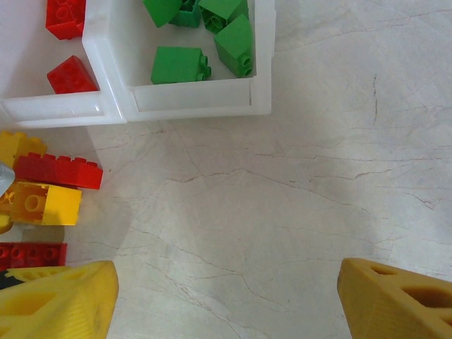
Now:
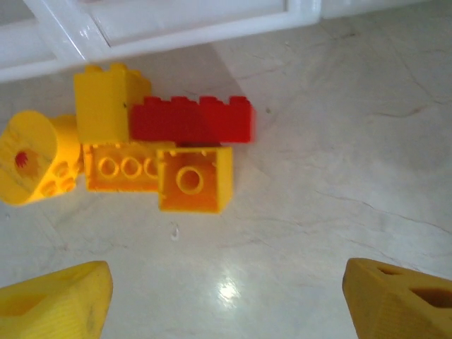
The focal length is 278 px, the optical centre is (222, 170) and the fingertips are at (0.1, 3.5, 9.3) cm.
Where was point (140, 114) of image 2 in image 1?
[22, 162]
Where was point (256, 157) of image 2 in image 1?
[98, 199]
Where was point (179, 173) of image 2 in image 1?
[28, 198]
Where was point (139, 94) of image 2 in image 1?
[27, 151]
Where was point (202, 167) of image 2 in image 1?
[41, 195]
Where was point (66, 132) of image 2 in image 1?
out of view
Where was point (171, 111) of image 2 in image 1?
[41, 162]
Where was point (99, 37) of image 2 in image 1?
[6, 116]
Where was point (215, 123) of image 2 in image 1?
[60, 171]
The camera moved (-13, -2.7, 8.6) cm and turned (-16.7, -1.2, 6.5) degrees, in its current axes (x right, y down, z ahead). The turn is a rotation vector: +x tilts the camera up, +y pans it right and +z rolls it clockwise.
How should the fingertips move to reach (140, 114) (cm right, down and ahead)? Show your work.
Match in image 1: (22, 162)
Lens distortion: small
Without the rotation = (22, 162) rotated by (16.7, 1.2, -6.5) degrees = (19, 102)
Shift in x = 19 − 140 = -121 px
Pixels from centre = 19 − 222 = -203 px
Depth = (focal length × move right − pixels from centre × move ahead) / shift = (278 × (-13) − (-203) × 8.6) / (-121) = (-3614 − (-1745.8)) / (-121) = -1868.2 / (-121) = 15.4 cm
Right of the camera = (x − centre x) × depth / focal length = (140 − 222) × 15.4 / 278 = -4.5 cm
Down from the camera = (y − centre y) × depth / focal length = (114 − 170) × 15.4 / 278 = -3.1 cm
From the fingertips = (right, down, depth) − fingertips = (-4.5, -3.1, 15.4) − (0.1, 3.5, 9.3) = (-4.6, -6.6, 6.1) cm
Between the fingers? no
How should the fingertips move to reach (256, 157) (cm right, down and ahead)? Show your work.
Match in image 1: (98, 199)
Lens distortion: small
Without the rotation = (98, 199) rotated by (16.7, 1.2, -6.5) degrees = (104, 131)
Shift in x = 104 − 256 = -152 px
Pixels from centre = 104 − 222 = -118 px
Depth = (focal length × move right − pixels from centre × move ahead) / shift = (278 × (-13) − (-118) × 8.6) / (-152) = (-3614 − (-1014.8)) / (-152) = -2599.2 / (-152) = 17.1 cm
Right of the camera = (x − centre x) × depth / focal length = (256 − 222) × 17.1 / 278 = 2.1 cm
Down from the camera = (y − centre y) × depth / focal length = (157 − 170) × 17.1 / 278 = -0.8 cm
From the fingertips = (right, down, depth) − fingertips = (2.1, -0.8, 17.1) − (0.1, 3.5, 9.3) = (2.0, -4.3, 7.8) cm
Between the fingers? no
